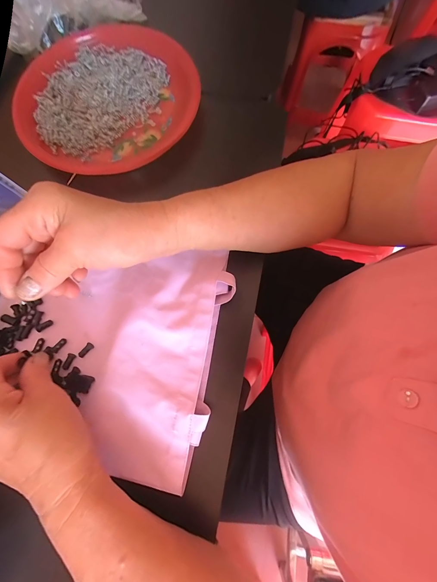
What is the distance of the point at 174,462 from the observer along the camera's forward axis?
240 millimetres

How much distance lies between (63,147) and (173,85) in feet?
0.56

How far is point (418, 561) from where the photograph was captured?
0.16 metres

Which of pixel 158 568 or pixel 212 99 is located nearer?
pixel 158 568

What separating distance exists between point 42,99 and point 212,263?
1.099 feet

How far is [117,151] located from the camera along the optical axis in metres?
0.35

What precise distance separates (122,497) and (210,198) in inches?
9.95

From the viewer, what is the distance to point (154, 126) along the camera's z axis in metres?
0.35

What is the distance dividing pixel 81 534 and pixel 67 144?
40.6 centimetres

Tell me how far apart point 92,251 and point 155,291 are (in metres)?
0.10

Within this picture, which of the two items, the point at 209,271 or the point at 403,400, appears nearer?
the point at 403,400

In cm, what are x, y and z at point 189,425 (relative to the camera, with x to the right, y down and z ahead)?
(-2.6, 12.2, 24.1)

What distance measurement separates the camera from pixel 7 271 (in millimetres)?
194

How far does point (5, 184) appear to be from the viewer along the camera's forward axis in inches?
11.04

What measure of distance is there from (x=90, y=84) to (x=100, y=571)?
0.52m

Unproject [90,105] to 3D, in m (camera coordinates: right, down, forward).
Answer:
(-0.172, -0.250, 0.358)

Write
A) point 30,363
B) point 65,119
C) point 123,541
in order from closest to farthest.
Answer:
point 123,541 → point 30,363 → point 65,119

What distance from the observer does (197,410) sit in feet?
0.82

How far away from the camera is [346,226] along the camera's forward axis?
1.000 feet

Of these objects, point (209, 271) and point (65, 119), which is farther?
point (65, 119)

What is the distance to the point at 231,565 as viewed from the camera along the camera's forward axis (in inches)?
8.41

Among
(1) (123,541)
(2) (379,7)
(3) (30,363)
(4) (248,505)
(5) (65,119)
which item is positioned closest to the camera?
(1) (123,541)

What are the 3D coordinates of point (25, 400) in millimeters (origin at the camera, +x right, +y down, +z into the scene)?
(-144, 82, 198)
